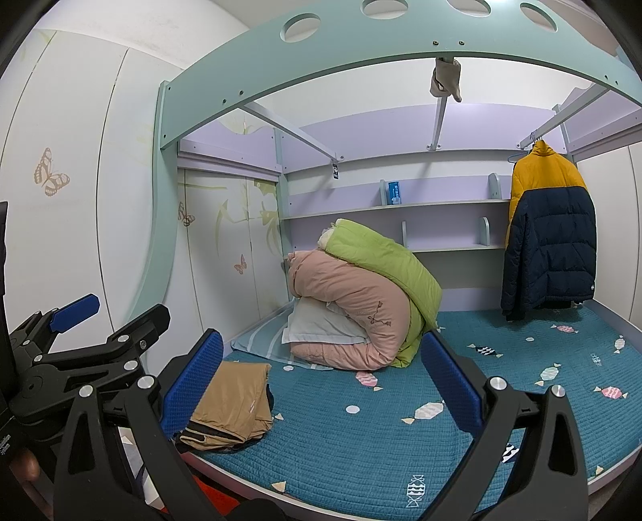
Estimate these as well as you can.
Pixel <428, 84> has a depth from the camera of 104.8 centimetres.
Of pixel <420, 199> and pixel <417, 463>, the one nearer the lens is pixel <417, 463>.
In this image, the depth of pixel <118, 275> is roughly 57.4 centimetres.
